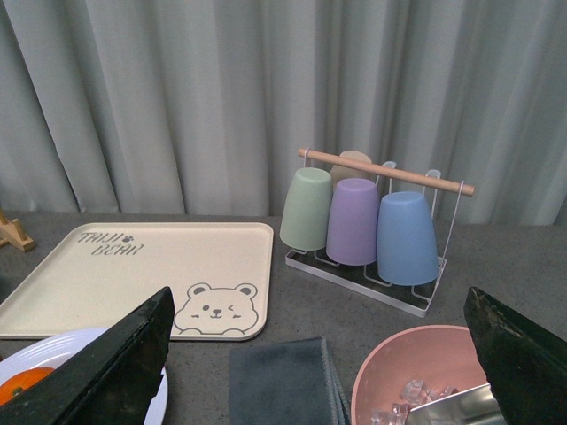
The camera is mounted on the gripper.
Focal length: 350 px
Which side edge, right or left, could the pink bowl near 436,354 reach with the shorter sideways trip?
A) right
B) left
A) right
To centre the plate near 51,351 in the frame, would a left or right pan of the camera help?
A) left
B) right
A) left
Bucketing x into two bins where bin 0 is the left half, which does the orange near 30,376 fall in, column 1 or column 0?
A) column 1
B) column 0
B) column 0
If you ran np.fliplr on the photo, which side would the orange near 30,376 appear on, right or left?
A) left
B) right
B) right
